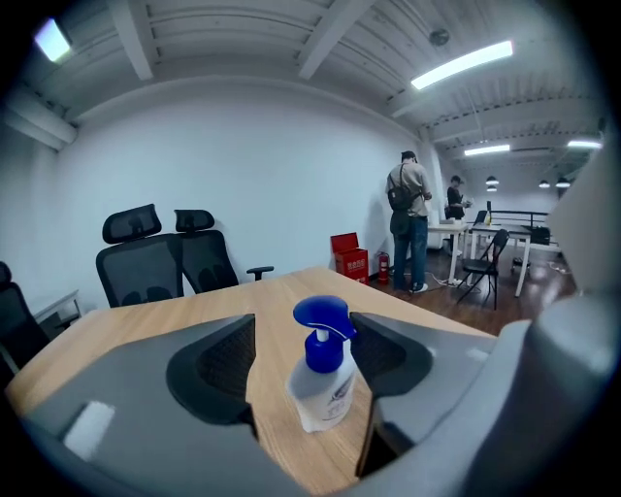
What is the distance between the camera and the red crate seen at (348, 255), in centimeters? Its depth is about 142.0 centimeters.
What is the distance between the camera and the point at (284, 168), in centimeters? Its depth is about 120.6 centimeters.
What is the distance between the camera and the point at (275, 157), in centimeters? Its depth is about 115.2 centimeters.
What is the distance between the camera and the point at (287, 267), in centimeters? Its depth is about 133.8 centimeters.
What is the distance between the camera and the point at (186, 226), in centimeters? Its depth is about 74.8 centimeters.
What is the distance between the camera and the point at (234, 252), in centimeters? Its depth is about 110.6 centimeters.
